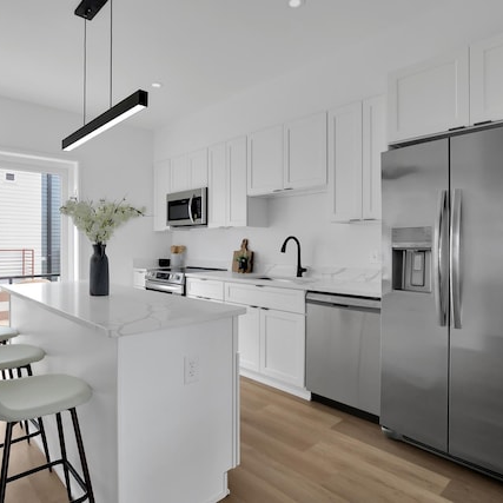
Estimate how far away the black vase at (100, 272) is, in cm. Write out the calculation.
Edges: (99, 242), (99, 296)
Real size ≈ 33.1 cm
Apparent size = 296 - 242 = 54 px
Focal length ≈ 400 px
Depth = focal length * real size / apparent size = 400 * 33.1 / 54 = 245.2 cm
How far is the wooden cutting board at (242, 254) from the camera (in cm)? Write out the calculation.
Edges: (244, 238), (242, 273)
Real size ≈ 38.5 cm
Apparent size = sqrt((244 - 242)^2 + (273 - 238)^2) = 35 px
Depth = focal length * real size / apparent size = 400 * 38.5 / 35 = 440.0 cm
